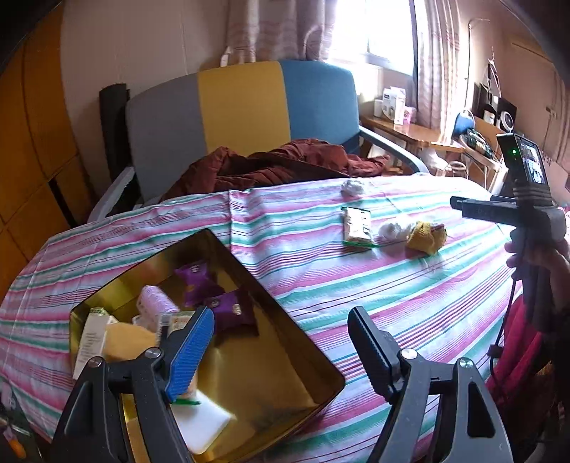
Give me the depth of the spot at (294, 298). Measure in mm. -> Maybe 275 mm.
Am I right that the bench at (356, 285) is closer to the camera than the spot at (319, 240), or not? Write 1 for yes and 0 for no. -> 1
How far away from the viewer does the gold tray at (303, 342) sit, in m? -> Roughly 0.201 m.
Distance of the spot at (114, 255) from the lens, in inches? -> Estimated at 14.1 in.
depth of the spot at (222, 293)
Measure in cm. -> Looks like 27.1 cm.
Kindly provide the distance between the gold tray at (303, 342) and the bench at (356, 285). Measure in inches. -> The distance is about 5.0 in.
